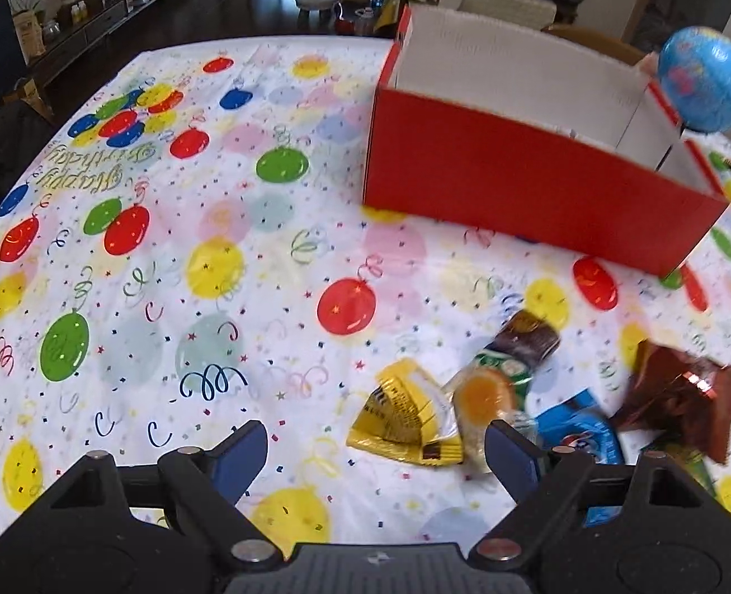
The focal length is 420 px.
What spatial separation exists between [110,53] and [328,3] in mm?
1543

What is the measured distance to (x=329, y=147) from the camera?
366 mm

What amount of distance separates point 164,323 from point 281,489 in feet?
0.436

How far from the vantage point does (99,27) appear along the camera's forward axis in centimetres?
201.3

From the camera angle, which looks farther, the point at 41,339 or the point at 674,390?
the point at 41,339

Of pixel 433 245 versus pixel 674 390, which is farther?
pixel 433 245

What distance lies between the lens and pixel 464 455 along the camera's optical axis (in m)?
0.214

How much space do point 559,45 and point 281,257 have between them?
0.363m

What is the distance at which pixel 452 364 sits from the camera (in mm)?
254

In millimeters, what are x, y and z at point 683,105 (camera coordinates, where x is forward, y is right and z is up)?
(360, 381, 242)

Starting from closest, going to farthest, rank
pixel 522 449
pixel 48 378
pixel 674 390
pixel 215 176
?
pixel 522 449
pixel 674 390
pixel 48 378
pixel 215 176

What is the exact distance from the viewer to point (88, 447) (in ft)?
0.663

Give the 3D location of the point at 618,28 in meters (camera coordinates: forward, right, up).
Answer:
(1.559, 1.303, 1.443)

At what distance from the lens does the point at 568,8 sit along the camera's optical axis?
1.511 meters

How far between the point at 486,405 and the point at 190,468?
0.534 feet

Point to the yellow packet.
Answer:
(406, 413)

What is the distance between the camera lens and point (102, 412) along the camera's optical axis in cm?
21.6

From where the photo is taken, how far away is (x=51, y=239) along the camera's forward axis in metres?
0.289
